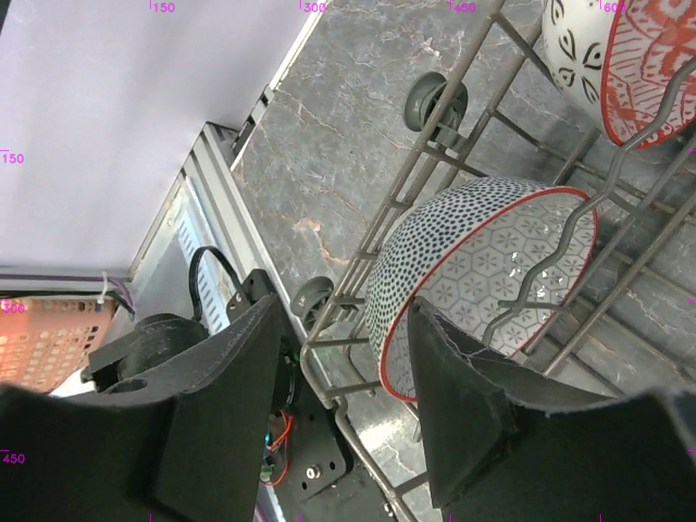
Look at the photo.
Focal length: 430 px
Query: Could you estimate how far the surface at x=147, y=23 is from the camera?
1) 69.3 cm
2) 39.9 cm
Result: 2)
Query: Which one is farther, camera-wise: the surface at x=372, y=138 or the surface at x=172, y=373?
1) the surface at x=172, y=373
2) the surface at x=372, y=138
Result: 2)
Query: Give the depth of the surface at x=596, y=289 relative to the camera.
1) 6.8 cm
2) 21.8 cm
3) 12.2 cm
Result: 2)
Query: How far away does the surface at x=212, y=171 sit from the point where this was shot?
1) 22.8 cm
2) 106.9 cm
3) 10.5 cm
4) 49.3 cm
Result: 4)
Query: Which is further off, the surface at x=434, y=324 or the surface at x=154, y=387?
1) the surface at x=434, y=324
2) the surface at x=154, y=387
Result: 1)
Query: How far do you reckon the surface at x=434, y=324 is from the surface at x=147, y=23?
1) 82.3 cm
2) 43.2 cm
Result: 2)
